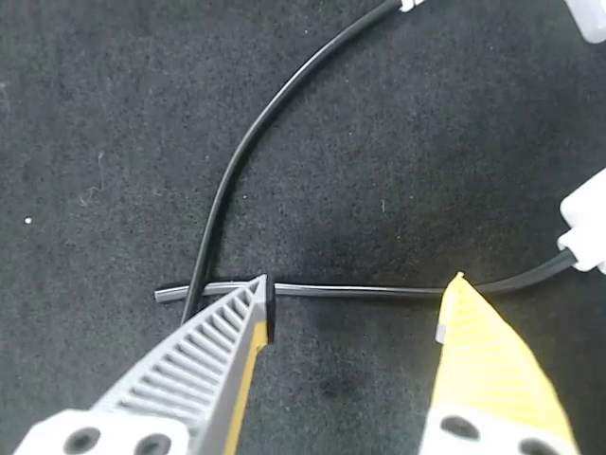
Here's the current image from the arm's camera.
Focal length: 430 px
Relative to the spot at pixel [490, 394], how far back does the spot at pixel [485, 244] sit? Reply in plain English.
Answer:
It's 5.8 centimeters farther away.
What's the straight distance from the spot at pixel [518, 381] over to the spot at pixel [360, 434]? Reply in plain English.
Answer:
Estimated: 7.8 centimeters.
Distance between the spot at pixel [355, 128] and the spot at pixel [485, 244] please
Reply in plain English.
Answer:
Looks like 5.6 centimeters.
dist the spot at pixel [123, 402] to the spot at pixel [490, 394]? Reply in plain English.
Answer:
Straight line: 6.9 centimeters.
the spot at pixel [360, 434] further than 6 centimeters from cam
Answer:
Yes
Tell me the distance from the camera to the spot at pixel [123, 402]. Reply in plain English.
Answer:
Somewhere near 8.3 centimeters.
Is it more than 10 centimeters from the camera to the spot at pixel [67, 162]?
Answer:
Yes
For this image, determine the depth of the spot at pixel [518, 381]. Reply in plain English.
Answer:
Around 8.2 centimeters.
